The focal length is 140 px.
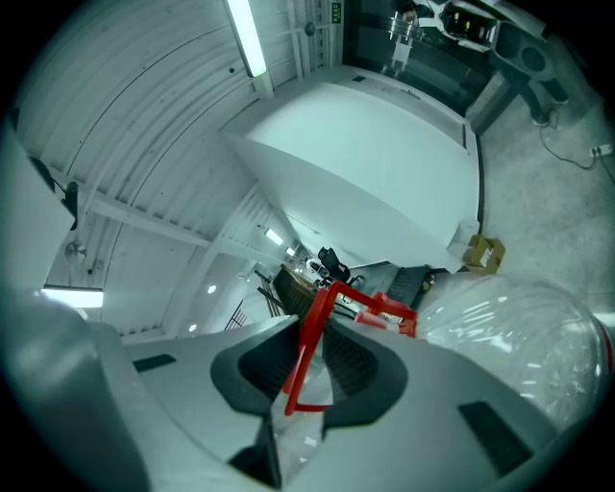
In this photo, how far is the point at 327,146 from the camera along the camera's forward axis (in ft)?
3.742

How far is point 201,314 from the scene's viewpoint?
679.3 cm

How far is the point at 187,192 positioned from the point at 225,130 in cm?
89.6

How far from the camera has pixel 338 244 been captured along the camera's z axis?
2.871 metres

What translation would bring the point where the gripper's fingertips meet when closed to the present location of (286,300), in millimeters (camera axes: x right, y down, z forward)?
(-908, 2091, 5470)

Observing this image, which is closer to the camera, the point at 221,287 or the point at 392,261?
the point at 392,261

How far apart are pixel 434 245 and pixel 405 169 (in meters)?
0.690

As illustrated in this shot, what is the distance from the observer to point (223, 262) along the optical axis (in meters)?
6.696

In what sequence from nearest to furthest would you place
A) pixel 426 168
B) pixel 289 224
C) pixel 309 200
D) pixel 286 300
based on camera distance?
1. pixel 426 168
2. pixel 309 200
3. pixel 289 224
4. pixel 286 300

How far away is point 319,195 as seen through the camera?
5.129ft

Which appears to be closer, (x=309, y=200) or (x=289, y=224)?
(x=309, y=200)

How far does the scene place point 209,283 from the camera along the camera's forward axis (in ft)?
20.973

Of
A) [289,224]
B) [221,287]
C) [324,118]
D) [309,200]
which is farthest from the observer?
[221,287]

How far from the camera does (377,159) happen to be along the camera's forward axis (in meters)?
1.075

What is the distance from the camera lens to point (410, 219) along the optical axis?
37.92 inches

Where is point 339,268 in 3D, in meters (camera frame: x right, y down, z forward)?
(0.617, 0.450, 2.933)

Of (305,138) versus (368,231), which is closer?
(305,138)

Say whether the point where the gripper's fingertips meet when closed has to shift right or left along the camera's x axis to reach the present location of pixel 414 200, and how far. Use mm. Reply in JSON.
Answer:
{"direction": "right", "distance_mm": 837}

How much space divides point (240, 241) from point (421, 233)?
316.5 centimetres

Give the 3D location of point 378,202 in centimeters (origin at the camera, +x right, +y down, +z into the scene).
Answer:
(54.0, -35.2, 105.9)

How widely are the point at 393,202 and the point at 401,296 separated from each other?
110.7 centimetres

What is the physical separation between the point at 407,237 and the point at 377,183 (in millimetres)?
574

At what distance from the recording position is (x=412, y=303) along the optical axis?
1.219 m

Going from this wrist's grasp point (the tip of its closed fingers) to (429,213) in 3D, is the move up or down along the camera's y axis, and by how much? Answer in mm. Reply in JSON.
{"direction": "up", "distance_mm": 313}

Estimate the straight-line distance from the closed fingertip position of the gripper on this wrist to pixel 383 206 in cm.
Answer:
117.4

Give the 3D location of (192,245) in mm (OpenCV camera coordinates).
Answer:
(-1851, -20, 1937)

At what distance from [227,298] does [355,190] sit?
914.7cm
